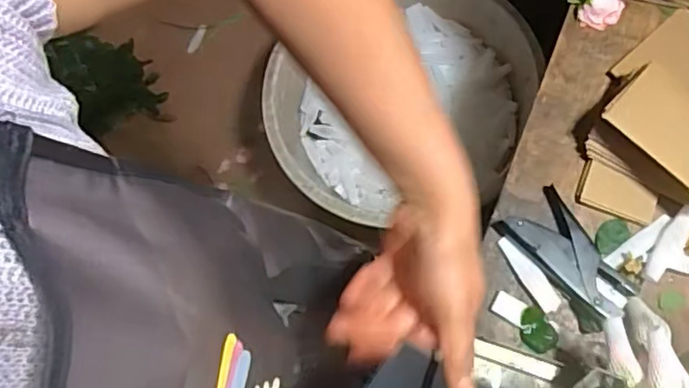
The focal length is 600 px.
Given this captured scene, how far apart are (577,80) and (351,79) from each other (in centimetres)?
39.1

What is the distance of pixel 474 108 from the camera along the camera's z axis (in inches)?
49.87

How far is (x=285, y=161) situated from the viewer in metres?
1.153

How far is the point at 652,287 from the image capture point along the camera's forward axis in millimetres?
598

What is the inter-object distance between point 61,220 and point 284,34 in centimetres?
19.1

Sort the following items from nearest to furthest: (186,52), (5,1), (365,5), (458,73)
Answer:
(5,1) → (365,5) → (458,73) → (186,52)

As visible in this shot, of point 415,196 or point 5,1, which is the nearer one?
point 5,1

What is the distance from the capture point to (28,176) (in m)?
0.232

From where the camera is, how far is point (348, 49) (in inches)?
14.47

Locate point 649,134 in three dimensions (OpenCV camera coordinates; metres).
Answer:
(0.303, -0.058, 0.553)

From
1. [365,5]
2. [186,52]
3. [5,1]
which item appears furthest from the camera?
[186,52]

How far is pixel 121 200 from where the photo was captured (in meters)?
0.268

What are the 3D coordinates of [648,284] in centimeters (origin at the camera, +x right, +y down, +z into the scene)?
(32.1, 9.7, 59.9)

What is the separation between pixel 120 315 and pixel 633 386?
0.372 meters

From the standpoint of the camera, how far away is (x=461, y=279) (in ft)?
1.239

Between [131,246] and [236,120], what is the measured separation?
1.473 meters

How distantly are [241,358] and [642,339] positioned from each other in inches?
15.94

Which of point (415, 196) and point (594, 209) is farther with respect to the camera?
point (594, 209)

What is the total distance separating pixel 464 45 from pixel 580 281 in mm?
822

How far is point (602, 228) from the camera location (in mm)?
608

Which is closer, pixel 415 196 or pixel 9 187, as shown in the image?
pixel 9 187

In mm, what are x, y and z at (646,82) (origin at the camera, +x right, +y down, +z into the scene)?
(307, -112, 562)

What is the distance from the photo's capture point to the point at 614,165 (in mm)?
602
